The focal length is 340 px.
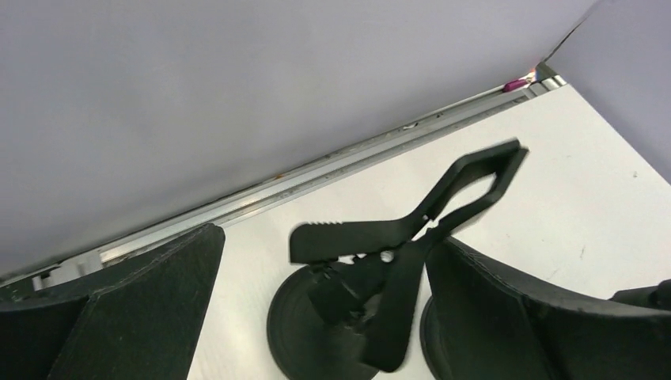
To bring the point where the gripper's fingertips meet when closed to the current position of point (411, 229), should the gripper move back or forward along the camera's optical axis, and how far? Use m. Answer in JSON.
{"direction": "back", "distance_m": 0.044}

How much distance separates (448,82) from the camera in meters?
0.424

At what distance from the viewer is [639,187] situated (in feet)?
1.425

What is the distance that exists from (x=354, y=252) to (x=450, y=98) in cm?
41.6

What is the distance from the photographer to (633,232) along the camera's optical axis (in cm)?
40.1

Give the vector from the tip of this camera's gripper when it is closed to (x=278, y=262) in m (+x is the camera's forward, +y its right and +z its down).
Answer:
(0.175, -0.047, 0.048)

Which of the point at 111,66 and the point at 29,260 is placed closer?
the point at 111,66

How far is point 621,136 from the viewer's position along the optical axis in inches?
18.58

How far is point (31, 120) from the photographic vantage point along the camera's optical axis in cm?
20.0

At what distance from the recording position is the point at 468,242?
0.363 metres

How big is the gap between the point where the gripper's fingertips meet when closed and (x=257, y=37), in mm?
155

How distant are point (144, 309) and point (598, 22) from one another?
60.2cm

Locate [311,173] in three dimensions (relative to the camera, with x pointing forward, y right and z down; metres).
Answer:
(0.390, -0.025, -0.023)

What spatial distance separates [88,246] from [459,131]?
433 mm

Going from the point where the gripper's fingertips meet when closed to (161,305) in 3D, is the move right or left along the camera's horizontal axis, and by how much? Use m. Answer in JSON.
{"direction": "left", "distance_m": 0.044}

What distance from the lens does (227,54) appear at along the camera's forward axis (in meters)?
0.231

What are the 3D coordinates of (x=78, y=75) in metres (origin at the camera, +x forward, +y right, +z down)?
(0.193, -0.145, -0.068)

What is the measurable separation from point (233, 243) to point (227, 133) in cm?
10.4

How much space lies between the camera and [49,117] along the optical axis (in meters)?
0.205

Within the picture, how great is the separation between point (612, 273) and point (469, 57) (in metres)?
0.289

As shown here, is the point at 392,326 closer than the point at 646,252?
Yes

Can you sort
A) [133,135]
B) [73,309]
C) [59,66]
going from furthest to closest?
[133,135]
[59,66]
[73,309]

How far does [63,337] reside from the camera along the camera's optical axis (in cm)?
6.3

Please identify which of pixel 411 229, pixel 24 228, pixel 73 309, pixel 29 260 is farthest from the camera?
pixel 29 260

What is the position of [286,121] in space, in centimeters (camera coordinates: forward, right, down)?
(32.8, -4.5, -7.0)

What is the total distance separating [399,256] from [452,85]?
38.6cm

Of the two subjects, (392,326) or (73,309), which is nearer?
(73,309)
